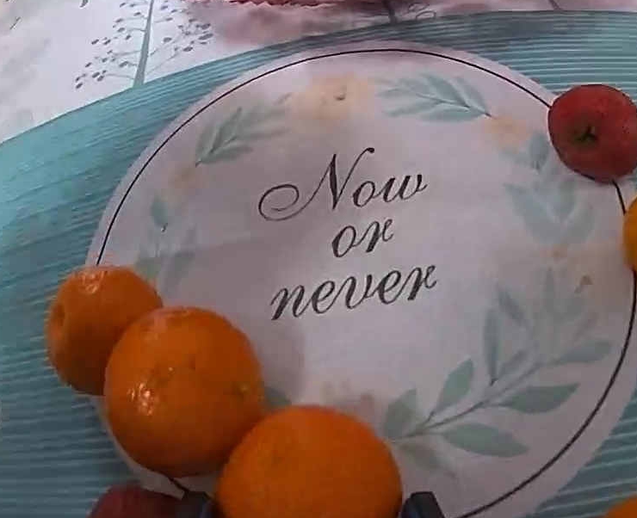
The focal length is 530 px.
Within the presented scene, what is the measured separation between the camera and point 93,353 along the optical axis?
138 mm

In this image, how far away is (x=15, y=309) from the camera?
194mm

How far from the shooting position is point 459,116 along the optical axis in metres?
0.190

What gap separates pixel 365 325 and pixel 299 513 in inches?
2.75

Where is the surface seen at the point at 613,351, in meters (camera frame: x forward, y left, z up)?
(0.135, -0.087, -0.023)

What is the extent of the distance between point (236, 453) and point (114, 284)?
0.066m

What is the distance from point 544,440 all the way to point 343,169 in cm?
11.3

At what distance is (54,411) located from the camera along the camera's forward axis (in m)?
0.165

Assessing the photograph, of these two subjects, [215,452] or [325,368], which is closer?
[215,452]

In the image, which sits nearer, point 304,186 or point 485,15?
point 304,186

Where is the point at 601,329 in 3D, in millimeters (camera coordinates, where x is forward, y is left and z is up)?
(140, -84, -17)

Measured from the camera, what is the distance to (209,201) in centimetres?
19.4

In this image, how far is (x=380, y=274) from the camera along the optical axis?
163 millimetres

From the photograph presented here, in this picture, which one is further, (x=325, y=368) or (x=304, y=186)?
(x=304, y=186)

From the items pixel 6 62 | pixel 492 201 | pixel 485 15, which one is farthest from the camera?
pixel 6 62

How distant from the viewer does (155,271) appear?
0.602ft

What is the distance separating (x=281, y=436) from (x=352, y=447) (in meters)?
0.015

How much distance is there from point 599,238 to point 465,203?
0.046m

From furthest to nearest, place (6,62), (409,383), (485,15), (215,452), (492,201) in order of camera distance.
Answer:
(6,62) > (485,15) > (492,201) > (409,383) > (215,452)

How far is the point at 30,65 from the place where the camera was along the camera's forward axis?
0.981 ft

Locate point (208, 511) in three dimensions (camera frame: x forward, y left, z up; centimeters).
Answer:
(10.2, 2.4, -5.4)

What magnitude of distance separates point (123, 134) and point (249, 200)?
0.085m

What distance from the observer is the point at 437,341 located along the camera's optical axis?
149 mm
